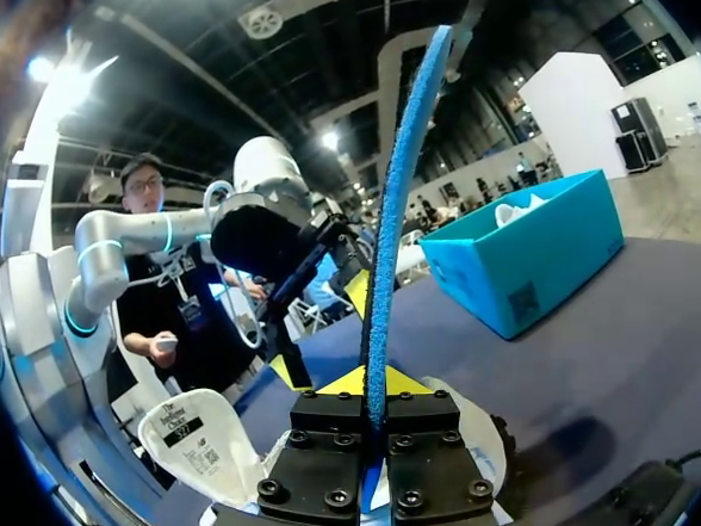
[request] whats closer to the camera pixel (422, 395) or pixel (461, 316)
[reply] pixel (422, 395)
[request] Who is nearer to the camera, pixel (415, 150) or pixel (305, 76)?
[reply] pixel (415, 150)
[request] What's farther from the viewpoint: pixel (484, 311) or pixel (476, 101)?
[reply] pixel (476, 101)
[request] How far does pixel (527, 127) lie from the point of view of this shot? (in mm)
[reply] 4716
